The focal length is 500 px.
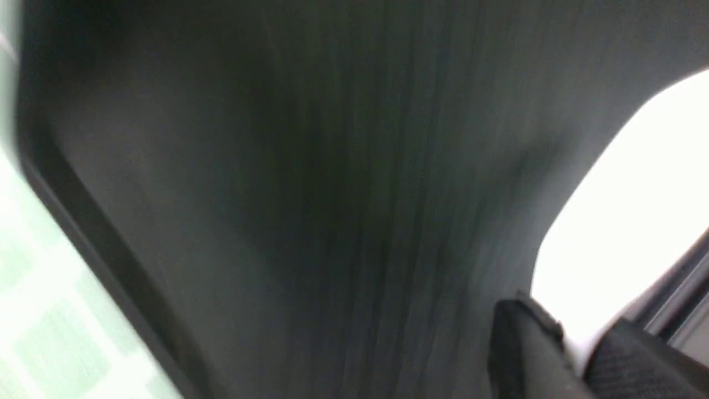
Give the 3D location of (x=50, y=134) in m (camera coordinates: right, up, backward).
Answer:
(-0.133, 0.031, -0.214)

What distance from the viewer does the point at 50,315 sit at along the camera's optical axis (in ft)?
0.746

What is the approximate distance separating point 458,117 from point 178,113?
0.117m

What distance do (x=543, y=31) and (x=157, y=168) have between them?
0.556ft

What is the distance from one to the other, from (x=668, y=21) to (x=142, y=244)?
234mm

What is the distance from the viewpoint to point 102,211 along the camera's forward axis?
218 mm

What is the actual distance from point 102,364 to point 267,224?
0.100 meters

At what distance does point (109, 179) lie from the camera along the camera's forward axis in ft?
0.712

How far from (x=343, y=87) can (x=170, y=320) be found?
0.406ft

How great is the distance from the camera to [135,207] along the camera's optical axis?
0.712 ft

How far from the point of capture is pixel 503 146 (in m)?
0.206

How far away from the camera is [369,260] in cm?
20.9

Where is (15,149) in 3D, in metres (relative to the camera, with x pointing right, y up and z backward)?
(-0.151, 0.025, -0.218)

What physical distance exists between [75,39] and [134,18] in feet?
0.088

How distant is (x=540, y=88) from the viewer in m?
0.204

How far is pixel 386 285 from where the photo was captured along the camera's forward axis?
20.9 centimetres

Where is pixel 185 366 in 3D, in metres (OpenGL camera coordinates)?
(-0.076, -0.067, -0.214)

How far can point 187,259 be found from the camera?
21.7cm
